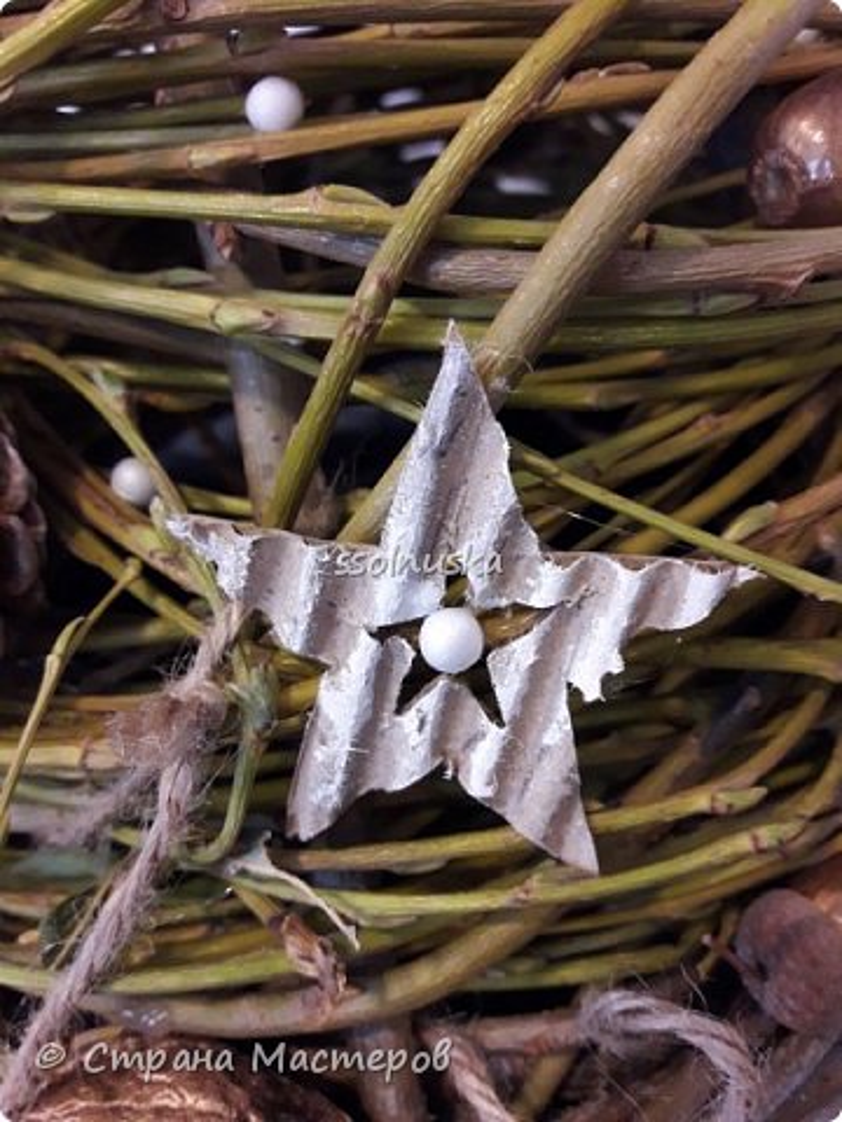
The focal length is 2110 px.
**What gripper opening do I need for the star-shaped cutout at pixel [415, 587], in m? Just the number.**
0.054

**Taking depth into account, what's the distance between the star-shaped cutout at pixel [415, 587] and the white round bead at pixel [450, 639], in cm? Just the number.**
0.7

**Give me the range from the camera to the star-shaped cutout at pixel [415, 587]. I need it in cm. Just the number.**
22.8

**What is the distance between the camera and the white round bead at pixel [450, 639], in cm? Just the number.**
22.6

